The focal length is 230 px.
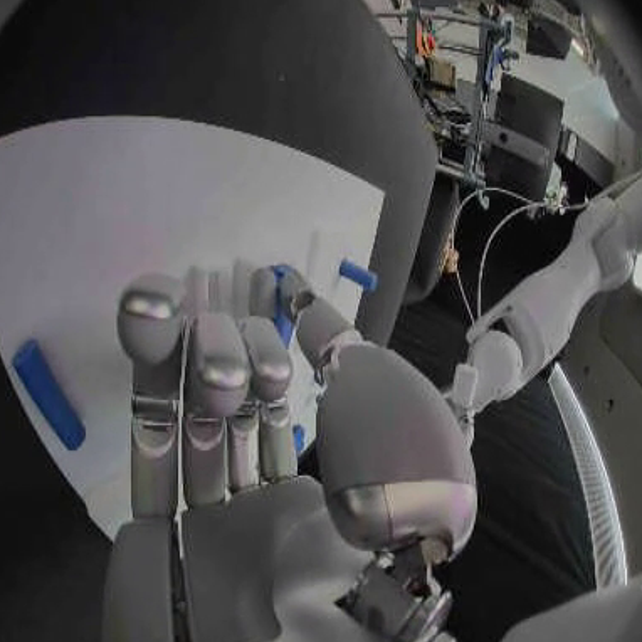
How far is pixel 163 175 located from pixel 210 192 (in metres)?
0.03

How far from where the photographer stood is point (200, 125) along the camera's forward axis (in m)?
0.09

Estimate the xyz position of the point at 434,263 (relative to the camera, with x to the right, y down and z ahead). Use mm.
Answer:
(703, -294, 1302)

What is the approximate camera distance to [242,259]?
0.14 meters

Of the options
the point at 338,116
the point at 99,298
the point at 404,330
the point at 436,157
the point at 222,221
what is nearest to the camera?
the point at 99,298

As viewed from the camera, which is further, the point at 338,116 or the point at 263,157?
the point at 338,116

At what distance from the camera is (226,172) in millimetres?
111

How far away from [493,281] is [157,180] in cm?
302.1

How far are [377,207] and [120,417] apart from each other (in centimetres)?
33.4

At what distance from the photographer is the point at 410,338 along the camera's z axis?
6.070 ft

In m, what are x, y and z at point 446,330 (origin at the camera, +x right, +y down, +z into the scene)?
(1.314, 0.055, 2.183)

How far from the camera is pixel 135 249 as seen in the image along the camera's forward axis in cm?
8.3

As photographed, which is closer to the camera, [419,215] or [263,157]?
[263,157]

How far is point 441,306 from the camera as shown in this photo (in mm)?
2656

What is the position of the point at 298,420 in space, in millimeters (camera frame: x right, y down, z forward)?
(-33, 121, 325)

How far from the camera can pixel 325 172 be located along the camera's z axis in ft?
0.60

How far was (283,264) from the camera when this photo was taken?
17.2 centimetres

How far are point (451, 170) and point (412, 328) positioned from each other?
1.24 meters

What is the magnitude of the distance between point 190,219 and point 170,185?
1.9cm

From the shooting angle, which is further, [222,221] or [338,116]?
[338,116]

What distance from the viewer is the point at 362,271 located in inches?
9.38

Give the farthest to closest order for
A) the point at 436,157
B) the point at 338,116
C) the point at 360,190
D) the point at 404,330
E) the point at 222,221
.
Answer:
the point at 404,330, the point at 436,157, the point at 360,190, the point at 338,116, the point at 222,221

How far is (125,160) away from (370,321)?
0.46m
